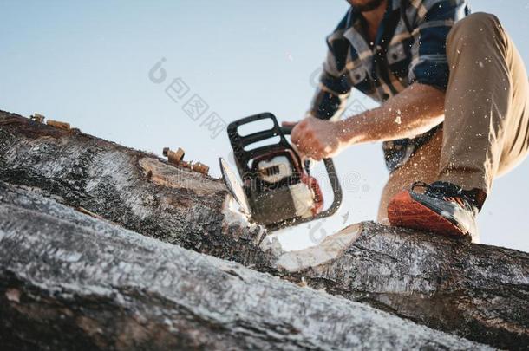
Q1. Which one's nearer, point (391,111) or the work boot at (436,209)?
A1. The work boot at (436,209).

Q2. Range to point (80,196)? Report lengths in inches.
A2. 57.5 in.

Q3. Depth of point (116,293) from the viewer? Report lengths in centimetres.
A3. 85.1 cm.

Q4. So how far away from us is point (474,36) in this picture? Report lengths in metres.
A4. 1.506 m.

